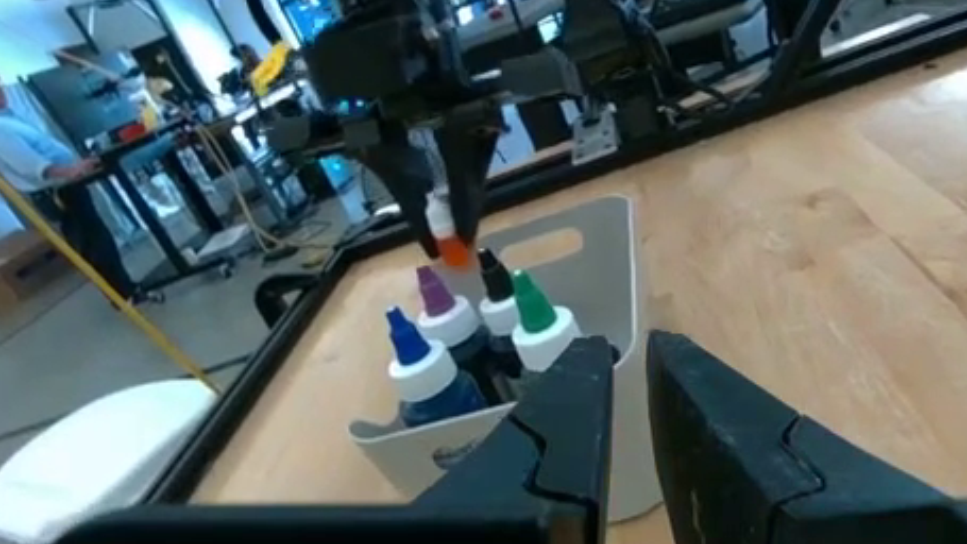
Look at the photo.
Input: Tell me the distance from the viewpoint to the small bottle at (436, 389). Measure in cm. Number only.
Output: 29.2
Input: Which way, and how far, should the hand shift sideways to be centered on the small bottle at (436, 389), in cm? Number only. Use signs: + is right.
Output: -6.2
Input: up or down, tool frame, gripper line to the small bottle at (436, 389), how far
Measure in cm. Number only. Positive means down.
Output: 10.8
